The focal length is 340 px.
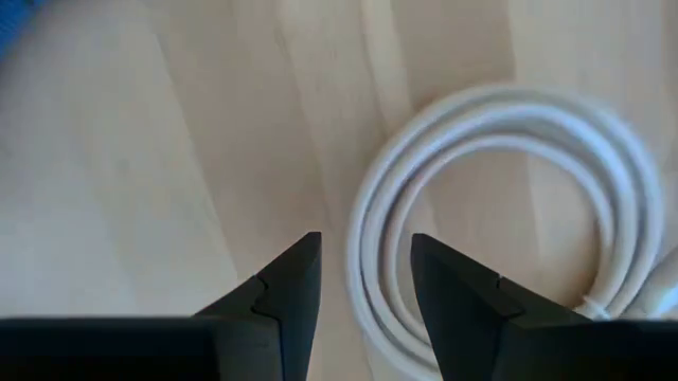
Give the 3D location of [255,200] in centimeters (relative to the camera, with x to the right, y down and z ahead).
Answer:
(-3.7, 0.5, 15.4)

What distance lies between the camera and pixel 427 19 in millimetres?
143

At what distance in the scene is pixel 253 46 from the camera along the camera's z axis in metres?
0.141

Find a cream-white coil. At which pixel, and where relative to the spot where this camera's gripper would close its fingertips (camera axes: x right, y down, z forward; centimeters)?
(509, 201), offset (7.0, -1.3, 5.3)

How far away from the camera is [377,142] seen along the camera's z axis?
0.500 feet

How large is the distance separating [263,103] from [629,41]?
0.162m

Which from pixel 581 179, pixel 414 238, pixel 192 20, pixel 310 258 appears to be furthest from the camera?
pixel 581 179

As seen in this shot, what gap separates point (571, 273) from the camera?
0.563ft

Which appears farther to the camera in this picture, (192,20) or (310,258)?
(192,20)

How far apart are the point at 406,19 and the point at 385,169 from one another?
6.4 cm

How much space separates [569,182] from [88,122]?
0.216 metres

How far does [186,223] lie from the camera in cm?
15.4

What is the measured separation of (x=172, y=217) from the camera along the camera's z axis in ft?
0.502

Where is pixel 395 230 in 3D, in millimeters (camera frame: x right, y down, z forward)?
(27, 19, 161)

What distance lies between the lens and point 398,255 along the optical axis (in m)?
0.164

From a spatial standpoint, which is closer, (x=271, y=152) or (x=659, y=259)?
(x=271, y=152)

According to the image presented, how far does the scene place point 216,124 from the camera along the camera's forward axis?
0.480 ft
